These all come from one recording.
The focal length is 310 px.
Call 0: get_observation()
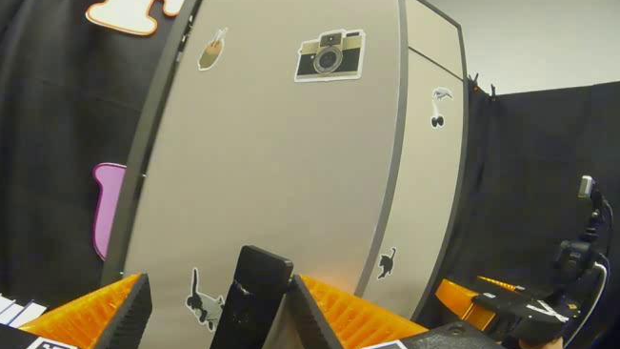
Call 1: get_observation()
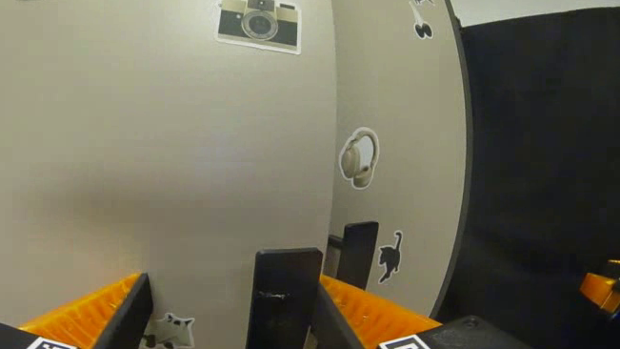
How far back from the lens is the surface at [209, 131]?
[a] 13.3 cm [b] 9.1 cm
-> a
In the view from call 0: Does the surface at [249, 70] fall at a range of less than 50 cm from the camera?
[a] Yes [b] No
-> a
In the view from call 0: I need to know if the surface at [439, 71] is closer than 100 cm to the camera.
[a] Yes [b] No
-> a
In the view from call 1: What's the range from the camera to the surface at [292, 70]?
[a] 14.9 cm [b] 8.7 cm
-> a
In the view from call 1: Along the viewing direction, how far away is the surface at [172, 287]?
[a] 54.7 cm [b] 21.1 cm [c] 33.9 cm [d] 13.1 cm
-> d
